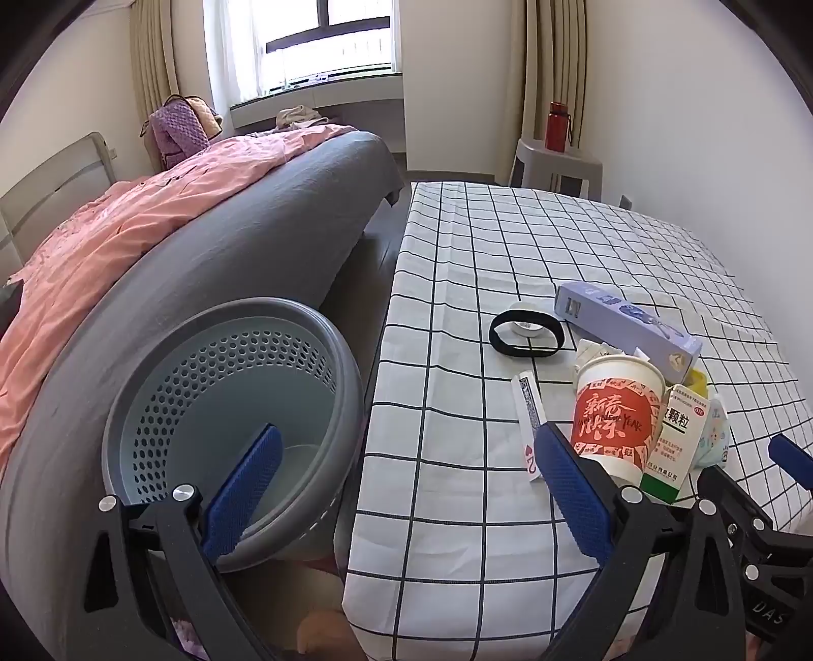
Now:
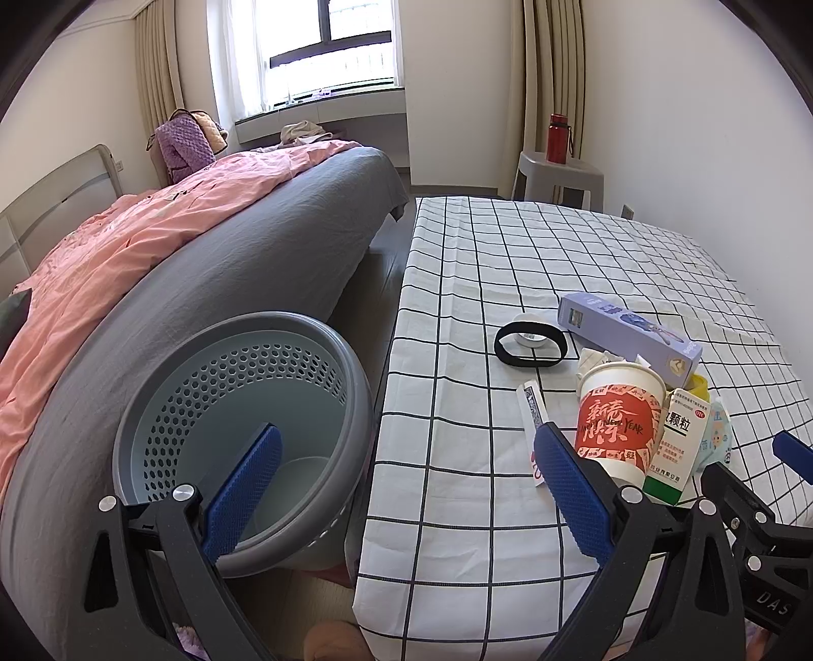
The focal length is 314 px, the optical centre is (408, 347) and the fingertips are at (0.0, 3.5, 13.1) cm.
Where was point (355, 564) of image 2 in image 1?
[345, 559]
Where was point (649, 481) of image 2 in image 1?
[646, 478]
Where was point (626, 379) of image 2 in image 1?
[625, 373]
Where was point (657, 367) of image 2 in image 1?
[657, 362]
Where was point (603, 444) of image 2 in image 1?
[601, 440]
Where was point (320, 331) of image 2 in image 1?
[311, 318]
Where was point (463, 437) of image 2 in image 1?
[456, 428]
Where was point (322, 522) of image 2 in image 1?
[313, 514]
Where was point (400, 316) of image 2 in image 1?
[393, 302]
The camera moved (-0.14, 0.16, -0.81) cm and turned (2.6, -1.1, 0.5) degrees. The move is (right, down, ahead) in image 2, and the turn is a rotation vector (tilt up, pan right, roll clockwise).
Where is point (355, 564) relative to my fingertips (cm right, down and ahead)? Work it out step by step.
In image 1: (345, 559)
Lens distortion: too large to triangulate
Depth by eye ≈ 15.4 cm
Right of the camera ≈ -3.1 cm
Down from the camera ≈ 13.1 cm
From the fingertips = (right, down, depth) - fingertips = (-3.1, 13.1, 15.4) - (0.0, 3.5, 13.1) = (-3.1, 9.6, 2.3) cm
Would closing now pinch that exact spot? no
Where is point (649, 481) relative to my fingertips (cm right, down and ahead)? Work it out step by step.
In image 1: (646, 478)
Lens distortion: too large to triangulate
Depth by eye ≈ 14.7 cm
Right of the camera ≈ 16.0 cm
Down from the camera ≈ 8.9 cm
From the fingertips = (right, down, depth) - fingertips = (16.0, 8.9, 14.7) - (0.0, 3.5, 13.1) = (16.0, 5.4, 1.6) cm
Would closing now pinch that exact spot? no
